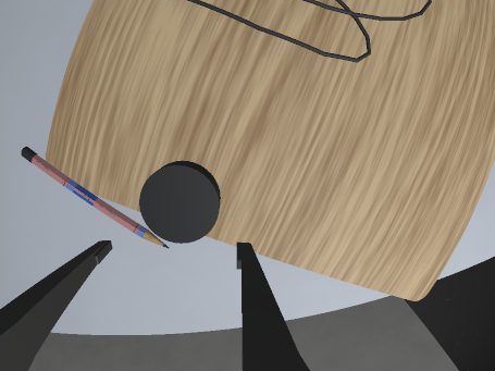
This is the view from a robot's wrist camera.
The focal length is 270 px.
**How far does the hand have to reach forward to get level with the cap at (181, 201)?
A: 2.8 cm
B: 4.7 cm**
B

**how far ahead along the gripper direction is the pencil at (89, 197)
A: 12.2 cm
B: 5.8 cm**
B

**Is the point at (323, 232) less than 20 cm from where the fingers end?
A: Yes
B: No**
A

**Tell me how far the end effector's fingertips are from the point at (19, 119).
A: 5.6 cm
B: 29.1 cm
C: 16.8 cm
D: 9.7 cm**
C

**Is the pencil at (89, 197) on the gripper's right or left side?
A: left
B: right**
A

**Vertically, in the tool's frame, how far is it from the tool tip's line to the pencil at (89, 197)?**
0.4 cm up

